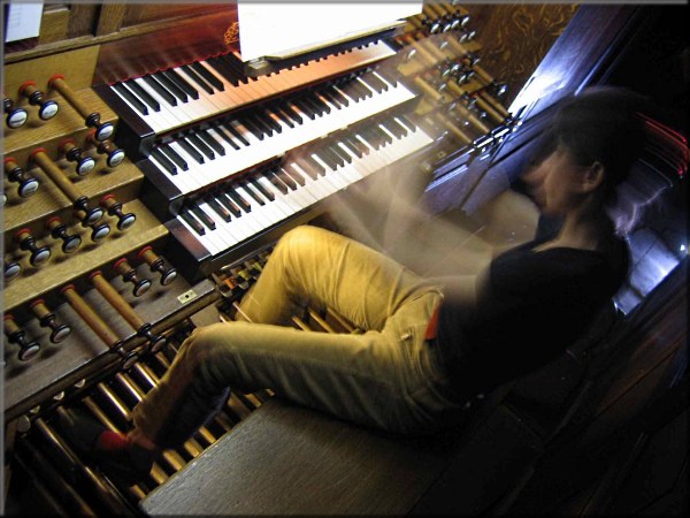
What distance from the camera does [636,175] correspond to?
6.34ft

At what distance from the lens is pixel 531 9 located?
3.25 m

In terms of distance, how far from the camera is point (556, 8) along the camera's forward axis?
320 centimetres

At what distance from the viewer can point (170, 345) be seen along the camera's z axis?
2.25 m

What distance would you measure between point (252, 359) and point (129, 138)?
79 cm

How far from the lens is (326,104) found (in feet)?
8.48

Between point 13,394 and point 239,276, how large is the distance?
2.78 feet

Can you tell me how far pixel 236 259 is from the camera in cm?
218

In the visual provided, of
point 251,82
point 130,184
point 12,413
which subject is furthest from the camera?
point 251,82

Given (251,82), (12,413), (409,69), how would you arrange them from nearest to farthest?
1. (12,413)
2. (251,82)
3. (409,69)

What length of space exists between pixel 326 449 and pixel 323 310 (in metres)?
0.75

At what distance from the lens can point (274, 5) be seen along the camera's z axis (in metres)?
2.11

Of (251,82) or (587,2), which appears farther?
(587,2)

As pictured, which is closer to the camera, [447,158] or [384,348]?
[384,348]

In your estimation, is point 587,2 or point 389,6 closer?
point 389,6

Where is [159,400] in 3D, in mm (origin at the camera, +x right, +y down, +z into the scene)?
(-544, 412, 1854)

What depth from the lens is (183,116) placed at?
210cm

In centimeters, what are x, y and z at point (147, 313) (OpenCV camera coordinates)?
(-62, 17, 198)

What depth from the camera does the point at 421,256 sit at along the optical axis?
3.15 meters

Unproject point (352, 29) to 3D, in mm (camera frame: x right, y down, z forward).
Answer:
(29, -898, 2480)

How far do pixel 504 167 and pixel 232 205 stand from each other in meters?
2.32

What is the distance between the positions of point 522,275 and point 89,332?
123 cm

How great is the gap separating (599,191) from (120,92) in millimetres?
1479
